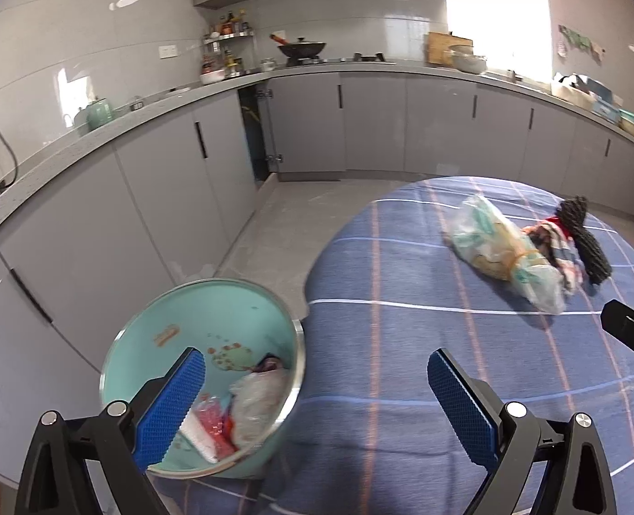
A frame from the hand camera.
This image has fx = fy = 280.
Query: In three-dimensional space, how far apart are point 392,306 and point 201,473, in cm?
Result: 20.8 centimeters
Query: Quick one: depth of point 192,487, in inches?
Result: 11.2 inches
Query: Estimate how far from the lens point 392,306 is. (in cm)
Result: 23.7 centimeters
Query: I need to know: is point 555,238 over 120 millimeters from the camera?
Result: Yes
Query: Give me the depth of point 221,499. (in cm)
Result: 27.3 centimeters
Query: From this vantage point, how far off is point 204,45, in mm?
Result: 1504 millimeters
